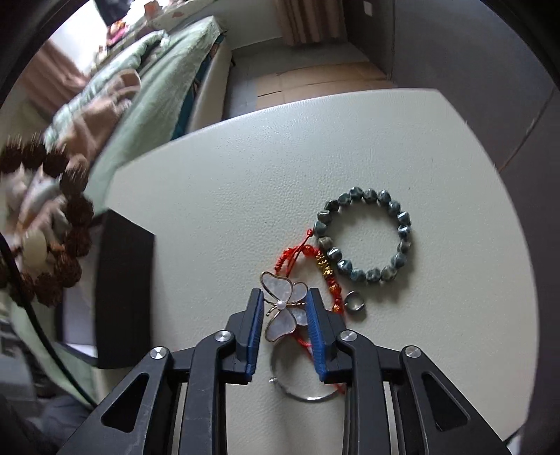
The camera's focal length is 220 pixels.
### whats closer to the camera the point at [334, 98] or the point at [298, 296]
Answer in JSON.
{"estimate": "point at [298, 296]"}

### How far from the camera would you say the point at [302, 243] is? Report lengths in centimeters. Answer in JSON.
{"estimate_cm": 13.7}

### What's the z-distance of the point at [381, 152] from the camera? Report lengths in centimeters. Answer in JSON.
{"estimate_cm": 14.9}

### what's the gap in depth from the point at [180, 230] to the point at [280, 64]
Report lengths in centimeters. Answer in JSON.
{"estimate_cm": 82.0}

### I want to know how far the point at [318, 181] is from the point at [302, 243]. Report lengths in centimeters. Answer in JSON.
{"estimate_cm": 5.0}

